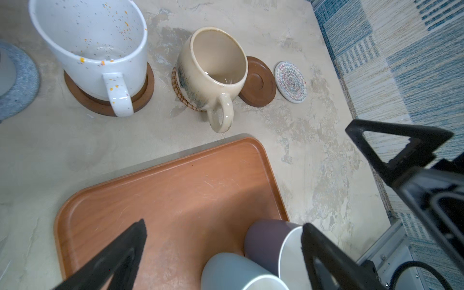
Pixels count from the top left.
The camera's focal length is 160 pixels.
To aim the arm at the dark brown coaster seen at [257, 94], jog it 7.7 cm right and 1.4 cm up.
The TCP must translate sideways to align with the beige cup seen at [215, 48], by 0.8 cm left.
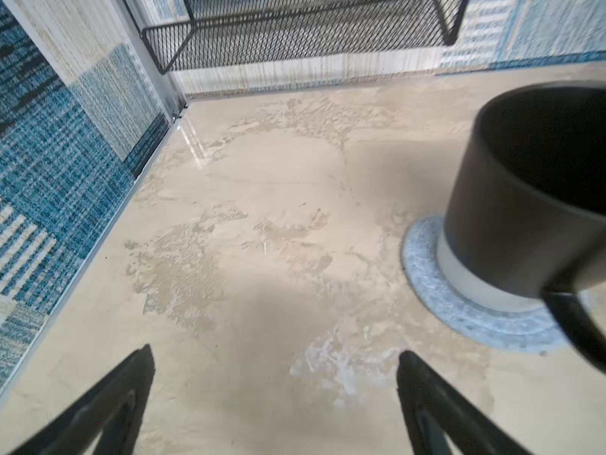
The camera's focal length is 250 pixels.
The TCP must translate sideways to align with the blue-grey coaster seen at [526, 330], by 15.9 cm right.
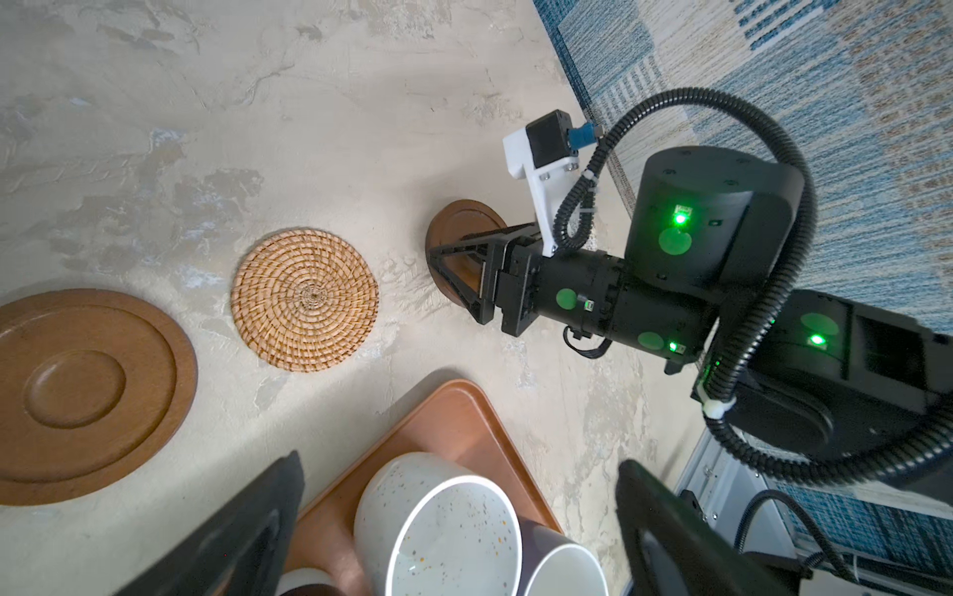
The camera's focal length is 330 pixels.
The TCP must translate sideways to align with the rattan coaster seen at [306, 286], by 11.8 cm left.
